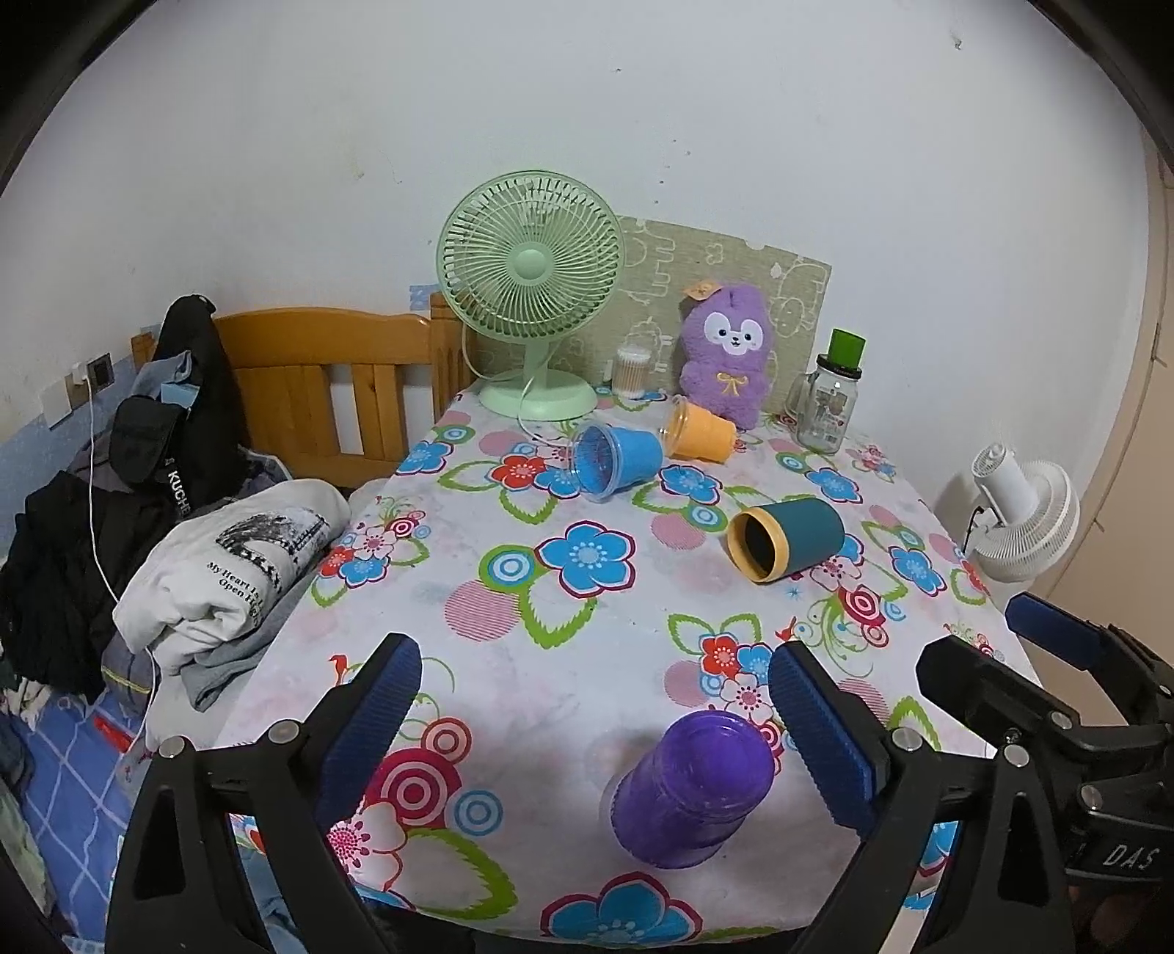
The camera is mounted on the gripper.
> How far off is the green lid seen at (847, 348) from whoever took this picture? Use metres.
0.536 metres
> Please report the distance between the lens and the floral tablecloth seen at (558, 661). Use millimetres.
292 millimetres
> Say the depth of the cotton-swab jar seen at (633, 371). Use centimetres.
67.8 centimetres
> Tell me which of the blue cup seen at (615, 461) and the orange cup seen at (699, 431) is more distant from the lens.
The orange cup
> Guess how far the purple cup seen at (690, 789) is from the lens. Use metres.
0.150 metres
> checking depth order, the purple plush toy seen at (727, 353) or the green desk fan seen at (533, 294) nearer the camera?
The green desk fan
